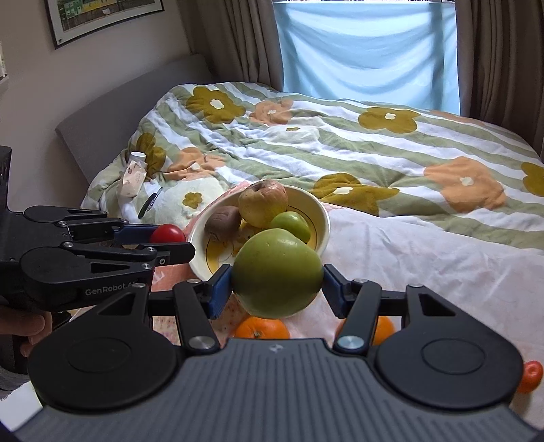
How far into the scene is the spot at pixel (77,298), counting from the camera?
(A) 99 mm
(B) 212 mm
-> A
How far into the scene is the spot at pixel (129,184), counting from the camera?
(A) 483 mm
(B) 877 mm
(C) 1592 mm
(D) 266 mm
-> B
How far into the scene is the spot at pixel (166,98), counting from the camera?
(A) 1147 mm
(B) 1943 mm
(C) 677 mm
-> A
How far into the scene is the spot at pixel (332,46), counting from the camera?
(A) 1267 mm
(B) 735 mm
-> A
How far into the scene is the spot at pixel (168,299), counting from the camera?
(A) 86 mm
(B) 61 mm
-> A
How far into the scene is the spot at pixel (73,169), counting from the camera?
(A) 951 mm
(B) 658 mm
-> A
